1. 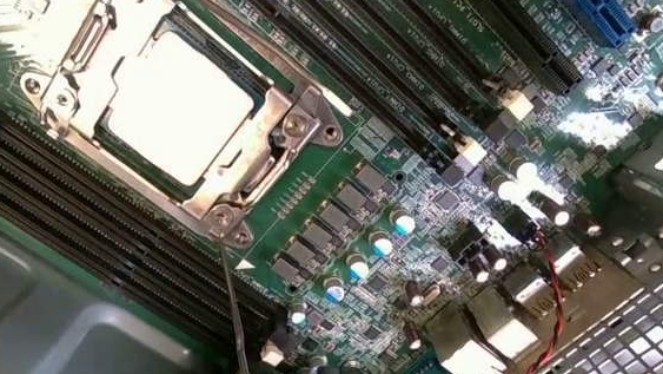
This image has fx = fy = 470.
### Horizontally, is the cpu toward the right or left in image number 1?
Left.

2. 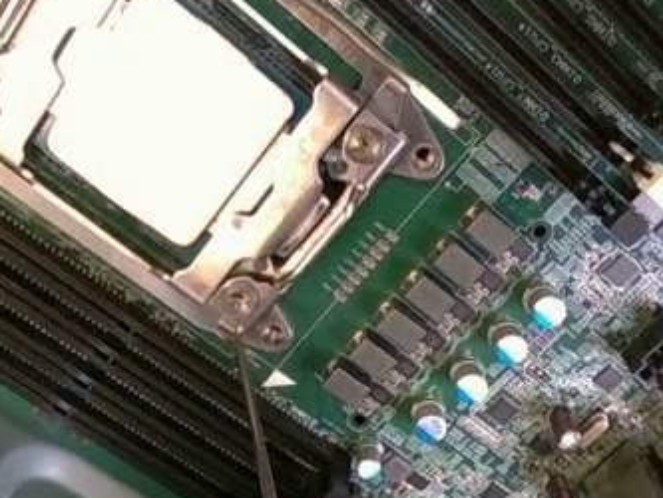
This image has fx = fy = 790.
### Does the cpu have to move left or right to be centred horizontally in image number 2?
Right.

